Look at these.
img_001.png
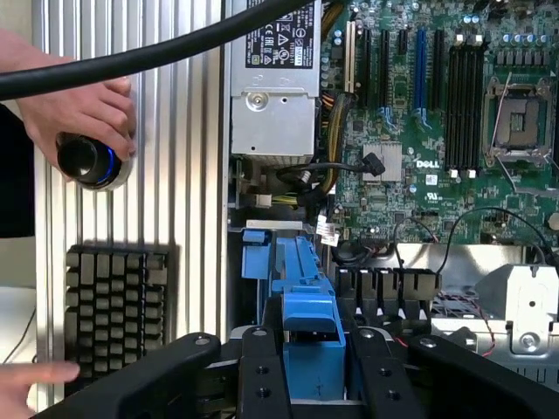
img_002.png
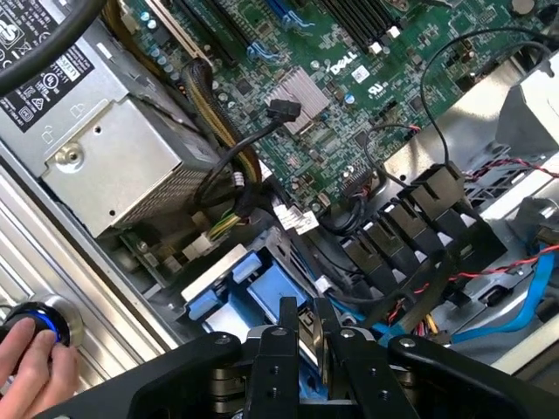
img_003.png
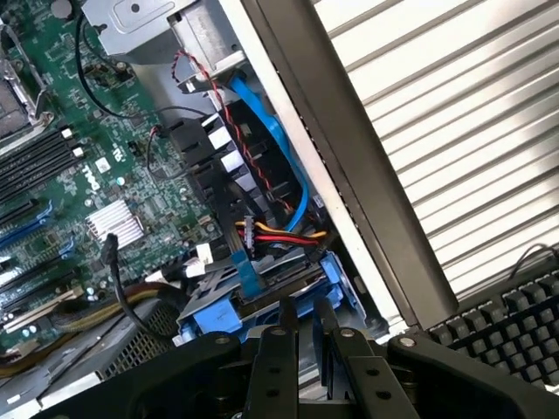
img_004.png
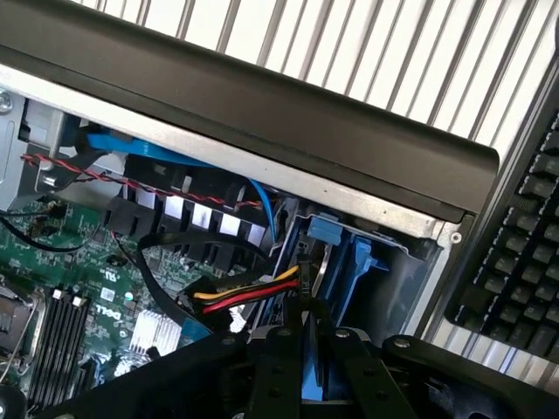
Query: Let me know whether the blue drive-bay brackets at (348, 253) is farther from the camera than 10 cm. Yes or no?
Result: yes
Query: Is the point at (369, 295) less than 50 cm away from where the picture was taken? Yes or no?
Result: yes
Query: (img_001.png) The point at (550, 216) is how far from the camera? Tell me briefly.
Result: Looks like 39.8 cm.
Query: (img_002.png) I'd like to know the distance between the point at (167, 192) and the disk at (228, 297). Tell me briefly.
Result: Estimated: 7.2 cm.
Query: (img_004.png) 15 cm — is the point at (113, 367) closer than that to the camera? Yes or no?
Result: no
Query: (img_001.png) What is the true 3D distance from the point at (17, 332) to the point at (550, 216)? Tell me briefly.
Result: Roughly 78.9 cm in a straight line.
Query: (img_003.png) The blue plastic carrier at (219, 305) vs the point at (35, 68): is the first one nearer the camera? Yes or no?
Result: yes
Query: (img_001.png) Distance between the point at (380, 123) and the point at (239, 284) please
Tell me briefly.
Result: Around 24.6 cm.
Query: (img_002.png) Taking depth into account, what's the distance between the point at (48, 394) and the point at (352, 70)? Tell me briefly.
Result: My estimate is 40.2 cm.
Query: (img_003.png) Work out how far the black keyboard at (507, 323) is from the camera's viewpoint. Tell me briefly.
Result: Somewhere near 36.3 cm.
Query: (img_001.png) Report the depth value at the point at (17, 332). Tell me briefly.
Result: It's about 55.8 cm away.
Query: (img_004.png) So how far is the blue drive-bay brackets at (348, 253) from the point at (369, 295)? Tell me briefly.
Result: Somewhere around 4.1 cm.
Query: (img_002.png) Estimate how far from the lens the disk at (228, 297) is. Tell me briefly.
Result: 19.7 cm or so.
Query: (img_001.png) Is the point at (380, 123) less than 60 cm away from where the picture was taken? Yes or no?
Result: yes
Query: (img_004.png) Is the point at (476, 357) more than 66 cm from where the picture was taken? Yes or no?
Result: no
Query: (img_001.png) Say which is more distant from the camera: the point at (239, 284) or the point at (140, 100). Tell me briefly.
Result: The point at (140, 100).
